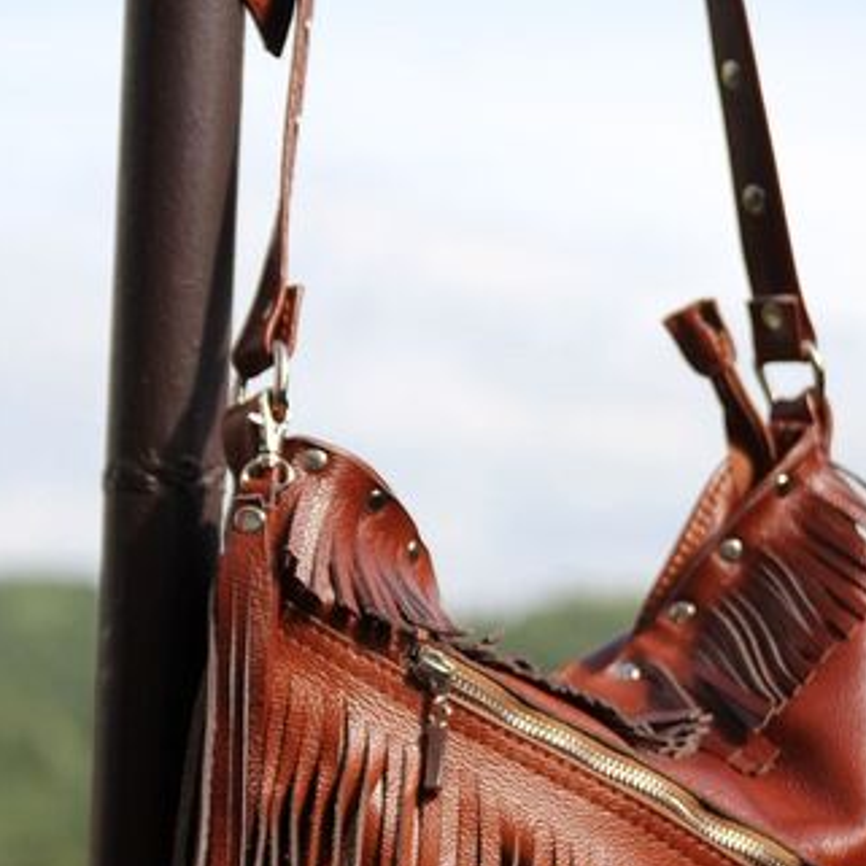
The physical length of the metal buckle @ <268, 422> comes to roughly 4 cm.
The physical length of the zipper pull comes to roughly 5 cm.
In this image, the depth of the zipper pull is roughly 126 cm.
